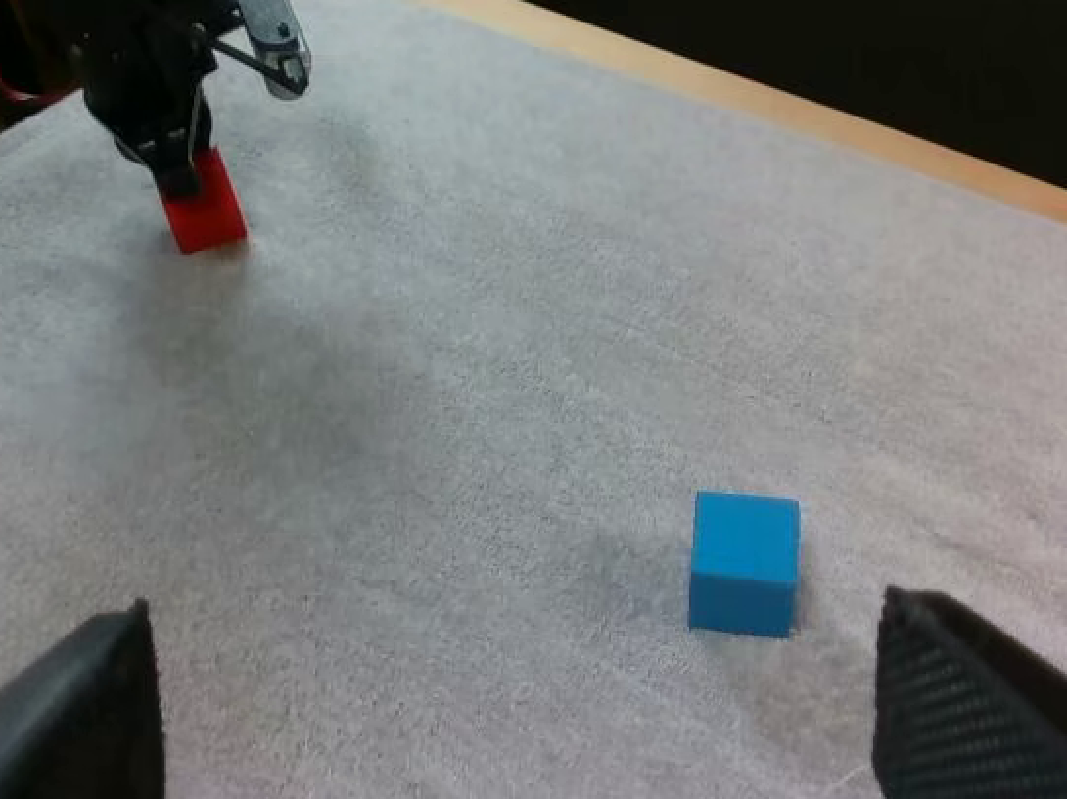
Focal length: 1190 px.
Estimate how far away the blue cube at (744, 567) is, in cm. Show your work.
Actual size: about 5.4 cm
Edge pixels: (740, 632), (750, 495)
Size in the image = sqrt((750 - 740)^2 + (632 - 495)^2) = 137 px
Distance from the camera = focal length * actual size / size in the image = 1190 * 5.4 / 137 = 46.9 cm
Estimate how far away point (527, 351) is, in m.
0.606
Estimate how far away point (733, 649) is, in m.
0.475
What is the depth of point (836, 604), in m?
0.486
